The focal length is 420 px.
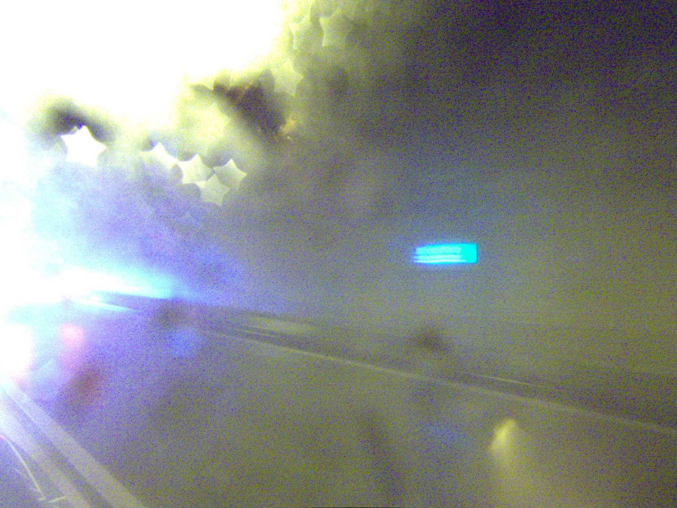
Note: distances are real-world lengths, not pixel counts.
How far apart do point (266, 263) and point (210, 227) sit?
2.80 meters

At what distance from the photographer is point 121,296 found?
9761mm

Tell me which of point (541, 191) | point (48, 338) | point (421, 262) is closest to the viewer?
point (541, 191)

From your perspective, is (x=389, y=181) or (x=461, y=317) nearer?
(x=461, y=317)

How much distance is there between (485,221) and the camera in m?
6.33

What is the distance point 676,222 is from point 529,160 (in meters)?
1.87

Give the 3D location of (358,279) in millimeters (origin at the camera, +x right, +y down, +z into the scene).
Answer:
(397, 475, 8064)

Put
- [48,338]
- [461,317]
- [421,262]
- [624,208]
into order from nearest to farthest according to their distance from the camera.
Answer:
[624,208], [461,317], [421,262], [48,338]

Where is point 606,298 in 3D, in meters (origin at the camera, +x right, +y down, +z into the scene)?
(3.35, 0.54, 5.13)

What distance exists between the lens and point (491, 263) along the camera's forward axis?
6.22 metres

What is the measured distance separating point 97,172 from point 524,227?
53.5ft

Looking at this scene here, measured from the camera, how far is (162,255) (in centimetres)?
1450

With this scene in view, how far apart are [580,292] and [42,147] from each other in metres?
15.8

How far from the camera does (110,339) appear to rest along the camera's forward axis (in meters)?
9.17

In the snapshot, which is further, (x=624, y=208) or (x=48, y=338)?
(x=48, y=338)

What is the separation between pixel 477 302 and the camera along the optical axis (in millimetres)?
6296

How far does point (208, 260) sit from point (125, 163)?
545 cm

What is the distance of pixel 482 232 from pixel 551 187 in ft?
3.82

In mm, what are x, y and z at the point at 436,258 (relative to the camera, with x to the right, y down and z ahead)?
(1626, 68, 6922)

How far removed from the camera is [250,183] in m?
10.5

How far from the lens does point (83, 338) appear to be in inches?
357

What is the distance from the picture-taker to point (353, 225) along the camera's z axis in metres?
8.13
